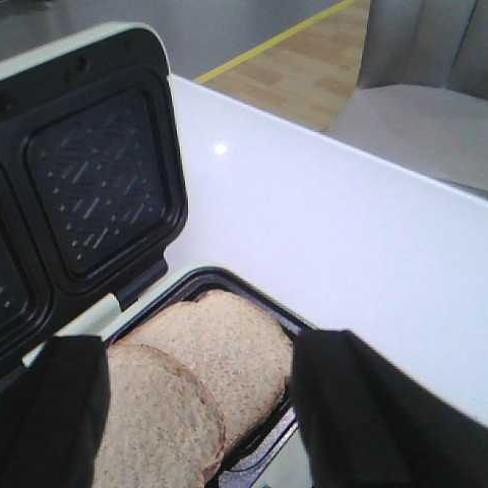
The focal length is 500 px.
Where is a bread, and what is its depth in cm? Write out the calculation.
Location: (222, 336)
Opposite edges: (173, 305), (273, 407)
Span in the image = √((273 - 173)² + (407 - 305)²) = 143 px
True span ≈ 10.0 cm
Distance = focal length · true span / span in the image = 500 · 10.0 / 143 = 35.0 cm
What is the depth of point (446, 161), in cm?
111.3
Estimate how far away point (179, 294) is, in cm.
38.8
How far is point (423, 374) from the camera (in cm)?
39.9
